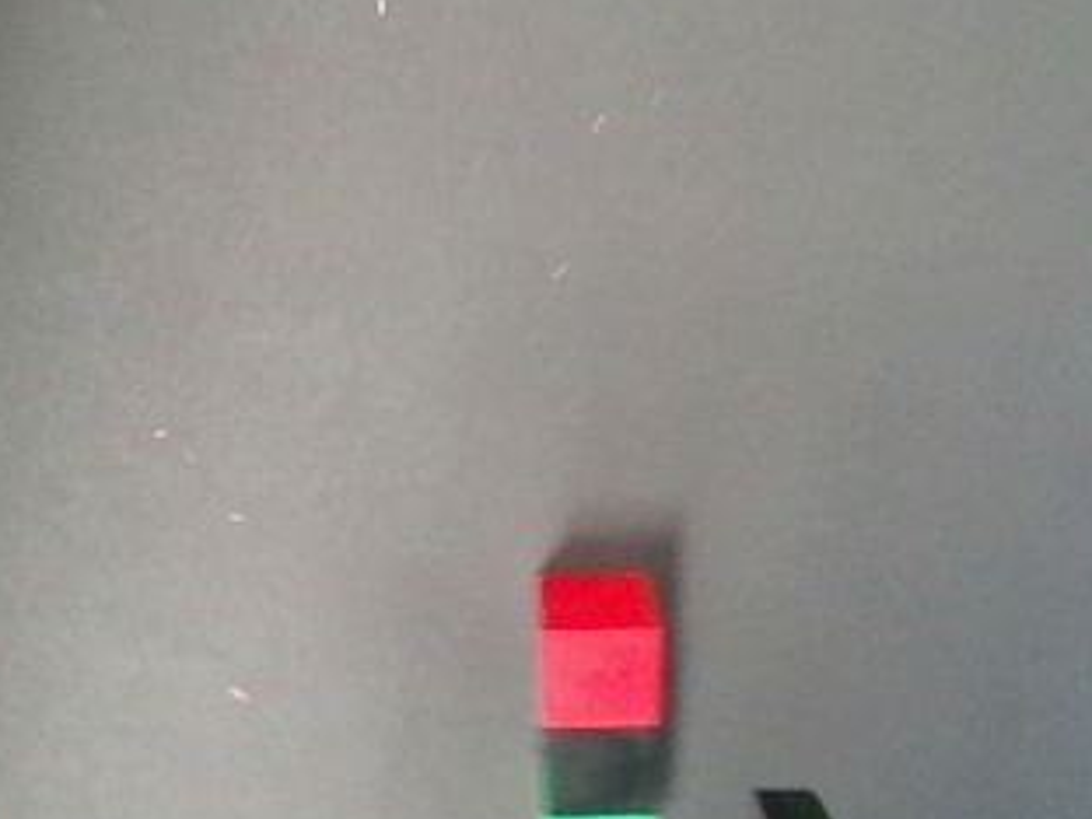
<question>Quick check: width of the red cube, in centimetres? No need to be exact.</question>
<answer>4 cm</answer>
<question>Report the depth value at the red cube. Use centimetres. No need to be exact.</question>
<answer>40 cm</answer>
